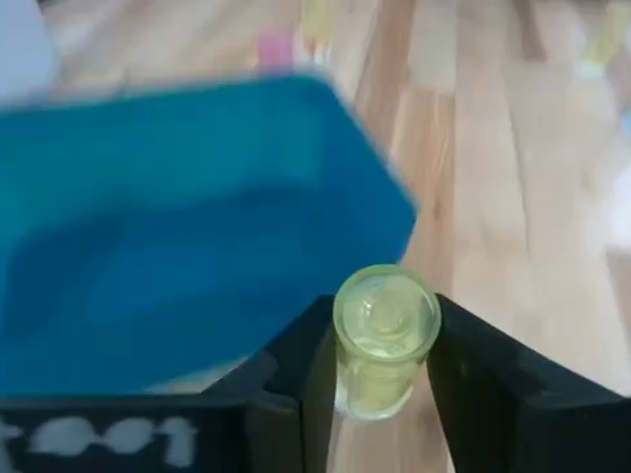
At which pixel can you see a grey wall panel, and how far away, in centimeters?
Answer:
not in frame
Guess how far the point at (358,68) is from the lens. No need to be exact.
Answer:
about 36 centimetres
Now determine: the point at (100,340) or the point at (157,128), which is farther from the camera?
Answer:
the point at (157,128)
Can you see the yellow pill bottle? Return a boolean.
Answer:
true
